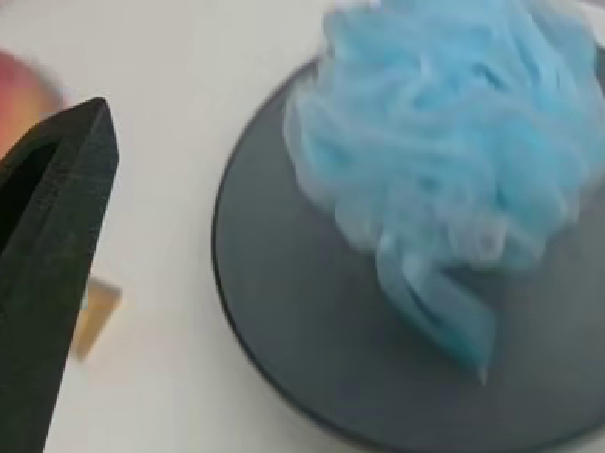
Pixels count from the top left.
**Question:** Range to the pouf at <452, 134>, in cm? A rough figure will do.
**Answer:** about 38 cm

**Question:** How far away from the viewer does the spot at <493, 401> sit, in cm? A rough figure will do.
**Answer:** about 43 cm

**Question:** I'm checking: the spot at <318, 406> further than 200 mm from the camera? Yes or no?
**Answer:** yes

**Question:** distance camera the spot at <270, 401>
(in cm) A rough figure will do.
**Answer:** about 46 cm

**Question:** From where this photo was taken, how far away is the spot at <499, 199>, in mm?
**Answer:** about 386 mm

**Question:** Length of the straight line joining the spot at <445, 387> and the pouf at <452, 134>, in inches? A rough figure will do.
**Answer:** about 5 in

